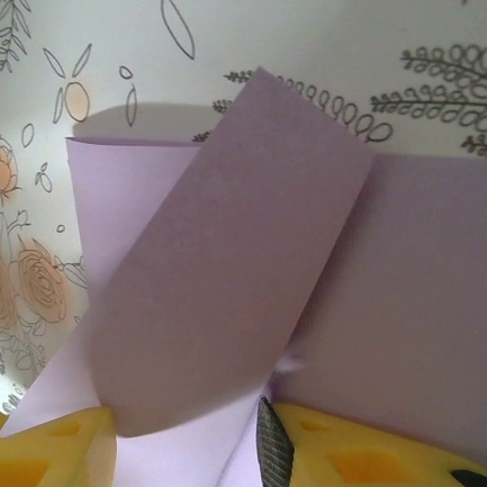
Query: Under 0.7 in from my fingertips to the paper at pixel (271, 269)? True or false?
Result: false
